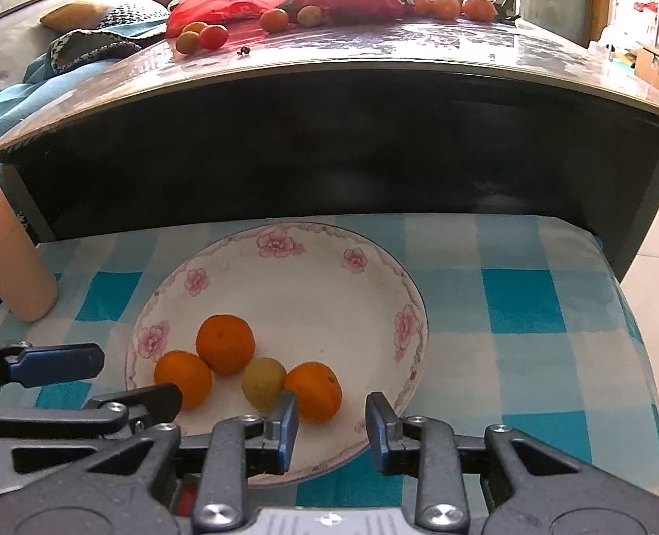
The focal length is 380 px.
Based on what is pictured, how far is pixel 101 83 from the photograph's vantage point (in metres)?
0.336

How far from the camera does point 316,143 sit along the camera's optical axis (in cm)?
26.8

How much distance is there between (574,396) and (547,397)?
1.9cm

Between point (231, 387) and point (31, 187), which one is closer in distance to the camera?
point (231, 387)

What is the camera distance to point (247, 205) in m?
0.319

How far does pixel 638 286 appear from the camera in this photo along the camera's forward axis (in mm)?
622

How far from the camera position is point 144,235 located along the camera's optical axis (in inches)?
13.57

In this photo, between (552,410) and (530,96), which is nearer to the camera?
(552,410)

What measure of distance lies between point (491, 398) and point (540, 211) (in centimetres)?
17.2

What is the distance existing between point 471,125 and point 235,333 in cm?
20.7

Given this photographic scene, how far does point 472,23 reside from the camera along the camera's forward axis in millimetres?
394

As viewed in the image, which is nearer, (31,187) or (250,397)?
(250,397)

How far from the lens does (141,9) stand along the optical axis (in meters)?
0.972

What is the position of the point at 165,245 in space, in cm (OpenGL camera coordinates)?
(-14.9, 2.2, -32.8)

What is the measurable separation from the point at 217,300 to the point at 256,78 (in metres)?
0.156

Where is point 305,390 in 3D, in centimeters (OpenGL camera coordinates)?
(-1.2, -6.1, -18.5)

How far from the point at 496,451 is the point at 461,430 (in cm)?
13.1

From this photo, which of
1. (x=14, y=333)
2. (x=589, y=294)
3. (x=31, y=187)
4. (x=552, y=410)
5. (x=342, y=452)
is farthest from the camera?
(x=31, y=187)

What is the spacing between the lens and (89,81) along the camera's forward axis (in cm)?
38.0

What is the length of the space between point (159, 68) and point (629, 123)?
15.40 inches

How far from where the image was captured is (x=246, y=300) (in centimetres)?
26.1

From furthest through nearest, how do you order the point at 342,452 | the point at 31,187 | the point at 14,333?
the point at 31,187
the point at 14,333
the point at 342,452

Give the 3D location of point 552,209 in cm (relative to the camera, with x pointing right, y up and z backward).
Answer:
(18.5, 5.4, -28.2)
